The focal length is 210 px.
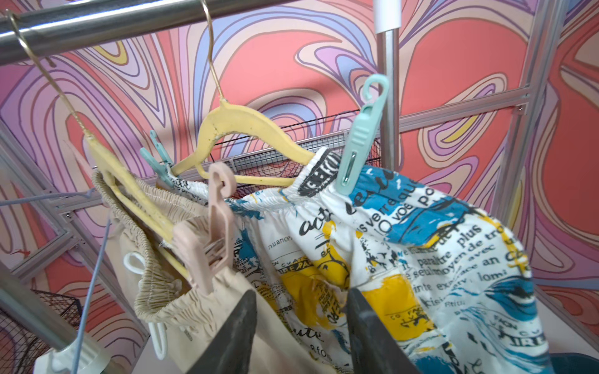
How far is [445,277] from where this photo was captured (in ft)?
0.420

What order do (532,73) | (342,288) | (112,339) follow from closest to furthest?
1. (342,288)
2. (532,73)
3. (112,339)

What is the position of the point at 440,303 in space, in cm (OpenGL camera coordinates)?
(9.2, -7.4, -13.8)

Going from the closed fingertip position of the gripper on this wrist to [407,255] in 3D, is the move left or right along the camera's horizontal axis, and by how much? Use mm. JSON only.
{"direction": "right", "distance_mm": 71}

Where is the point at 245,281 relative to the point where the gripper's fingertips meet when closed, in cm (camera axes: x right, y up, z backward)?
(-3.6, -0.9, -4.1)

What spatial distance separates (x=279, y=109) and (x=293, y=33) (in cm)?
15.2

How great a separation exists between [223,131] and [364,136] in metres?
0.127

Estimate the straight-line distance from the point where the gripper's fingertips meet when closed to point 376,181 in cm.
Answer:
7.9

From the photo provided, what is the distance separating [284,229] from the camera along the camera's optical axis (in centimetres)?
19.7

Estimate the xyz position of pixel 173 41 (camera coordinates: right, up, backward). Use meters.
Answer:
(-0.268, 0.281, -0.440)

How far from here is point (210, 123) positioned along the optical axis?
0.189 m

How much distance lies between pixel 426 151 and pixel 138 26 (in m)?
0.622

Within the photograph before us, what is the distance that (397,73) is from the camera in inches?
7.82

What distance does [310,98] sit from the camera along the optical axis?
1.646ft

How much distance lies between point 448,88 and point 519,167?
0.985ft

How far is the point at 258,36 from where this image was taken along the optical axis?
0.449 meters

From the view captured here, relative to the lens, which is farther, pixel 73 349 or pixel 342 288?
pixel 73 349

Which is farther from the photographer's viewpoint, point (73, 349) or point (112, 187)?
point (73, 349)

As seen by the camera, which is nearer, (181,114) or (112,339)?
(181,114)

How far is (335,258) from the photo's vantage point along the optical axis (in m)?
0.177

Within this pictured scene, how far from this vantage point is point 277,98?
497 millimetres

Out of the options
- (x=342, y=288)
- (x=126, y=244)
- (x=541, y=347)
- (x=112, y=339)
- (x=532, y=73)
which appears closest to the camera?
(x=541, y=347)

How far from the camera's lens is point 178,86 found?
0.473m

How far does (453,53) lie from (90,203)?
94.8 centimetres

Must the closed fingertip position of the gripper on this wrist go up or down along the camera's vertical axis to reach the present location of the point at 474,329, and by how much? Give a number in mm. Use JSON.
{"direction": "down", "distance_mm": 32}

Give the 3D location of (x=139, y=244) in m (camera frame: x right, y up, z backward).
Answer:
(-0.161, -0.056, -0.209)

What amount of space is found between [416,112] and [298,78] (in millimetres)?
303
